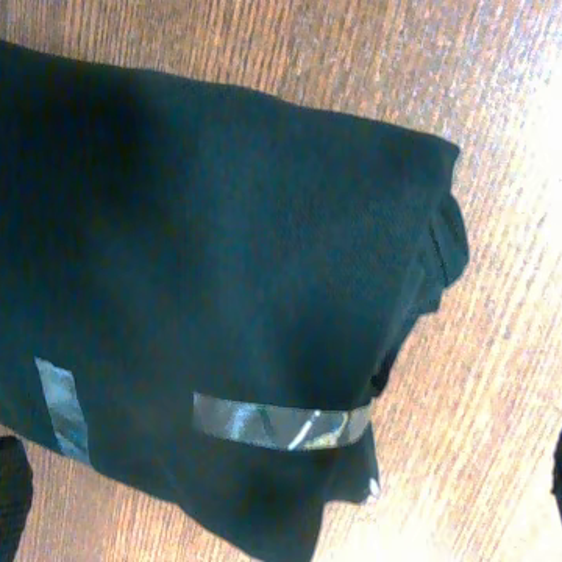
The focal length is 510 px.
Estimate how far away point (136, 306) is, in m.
0.132
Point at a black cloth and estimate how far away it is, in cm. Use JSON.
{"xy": [188, 236], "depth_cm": 12.7}
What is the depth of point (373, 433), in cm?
18.4
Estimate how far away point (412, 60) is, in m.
0.148
